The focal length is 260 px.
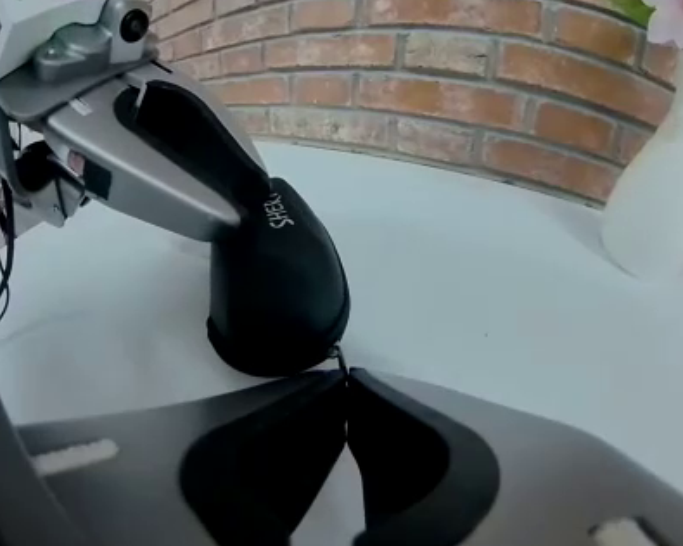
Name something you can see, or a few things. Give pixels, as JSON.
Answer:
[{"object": "black glasses case", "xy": [274, 277]}]

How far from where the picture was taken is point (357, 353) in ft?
0.466

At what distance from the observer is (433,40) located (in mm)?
246

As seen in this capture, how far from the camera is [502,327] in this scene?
0.483 ft

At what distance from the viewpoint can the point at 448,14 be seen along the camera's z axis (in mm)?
216

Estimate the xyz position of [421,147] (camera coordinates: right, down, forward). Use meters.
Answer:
(0.116, -0.181, 0.344)

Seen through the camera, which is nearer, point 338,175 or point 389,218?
point 389,218

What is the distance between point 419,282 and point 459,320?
0.040 metres

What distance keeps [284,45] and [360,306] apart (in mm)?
437

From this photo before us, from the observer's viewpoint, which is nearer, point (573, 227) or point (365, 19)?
point (573, 227)

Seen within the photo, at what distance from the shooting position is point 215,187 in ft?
0.372

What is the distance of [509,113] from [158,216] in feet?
1.236

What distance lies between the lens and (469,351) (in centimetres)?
13.8

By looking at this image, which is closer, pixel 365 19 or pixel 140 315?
pixel 140 315

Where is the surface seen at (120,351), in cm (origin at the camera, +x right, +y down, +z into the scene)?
(-14.0, 5.3, 13.8)

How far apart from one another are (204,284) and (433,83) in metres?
0.353

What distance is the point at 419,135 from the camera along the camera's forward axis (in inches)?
13.16

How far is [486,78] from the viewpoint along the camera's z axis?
0.246m
